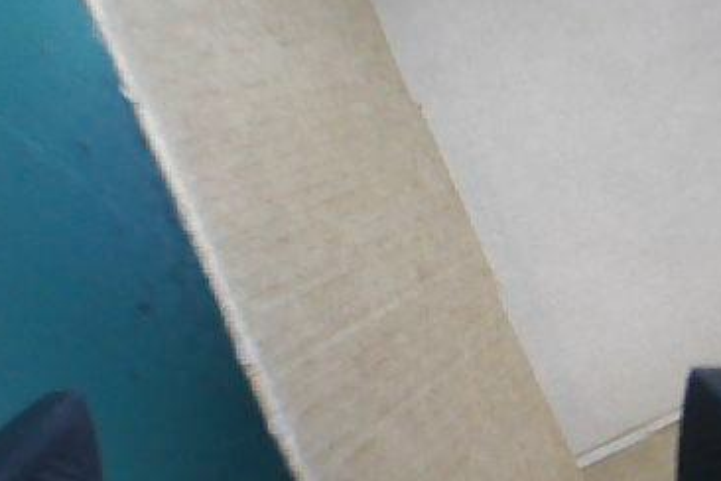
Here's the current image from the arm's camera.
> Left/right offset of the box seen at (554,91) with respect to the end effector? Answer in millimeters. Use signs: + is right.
54
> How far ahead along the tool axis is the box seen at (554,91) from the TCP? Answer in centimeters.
19.0
